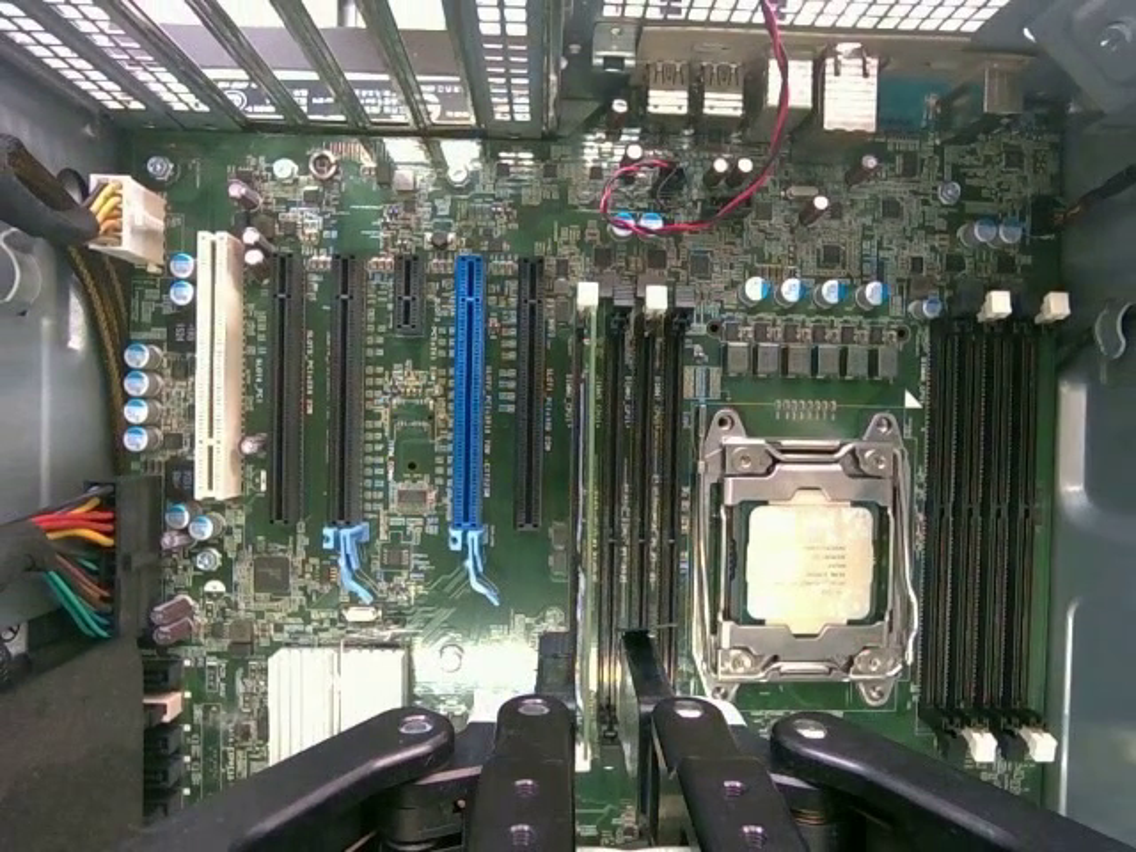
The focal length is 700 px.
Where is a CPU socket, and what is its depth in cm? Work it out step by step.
Pixel: (803, 522)
Opposite edges: (802, 680), (810, 440)
Apparent span = sqrt((810 - 802)^2 + (680 - 440)^2) = 240 px
Actual span ≈ 8.2 cm
Depth = focal length * actual span / apparent span = 700 * 8.2 / 240 = 23.9 cm
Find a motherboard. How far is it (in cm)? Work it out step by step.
Pixel: (464, 418)
Opposite edges: (167, 500), (1049, 453)
Apparent span = sqrt((1049 - 167)^2 + (500 - 453)^2) = 883 px
Actual span ≈ 30.6 cm
Depth = focal length * actual span / apparent span = 700 * 30.6 / 883 = 24.3 cm
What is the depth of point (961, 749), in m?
0.235
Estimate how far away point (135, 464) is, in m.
0.233
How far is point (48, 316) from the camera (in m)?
0.207
